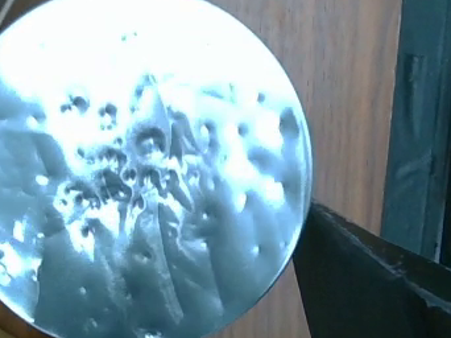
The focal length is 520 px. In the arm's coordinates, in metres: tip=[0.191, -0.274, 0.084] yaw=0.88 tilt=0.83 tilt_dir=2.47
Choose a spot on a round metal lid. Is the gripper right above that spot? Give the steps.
Round metal lid: pixel (127, 156)
Where the gripper would land: (138, 206)
Gap right in the image ≈ 0.001 m
Gap up in the image ≈ 0.018 m
Image right, in the arm's axes = (cos(yaw), sin(yaw)) = (cos(0.88), sin(0.88)) = (0.637, 0.771)
Image up, in the arm's axes = (-sin(yaw), cos(yaw)) = (-0.771, 0.637)
Move = gap right × image right + gap up × image up = 0.001 × (0.637, 0.771) + 0.018 × (-0.771, 0.637) = (-0.013, 0.012) m
New position = tip + move = (0.191, -0.274) + (-0.013, 0.012) = (0.178, -0.262) m
Distance to move = √((-0.013)² + 0.012²) = 0.018 m
Lined up (within 0.02 m)? 0.018 < 0.02, so yes
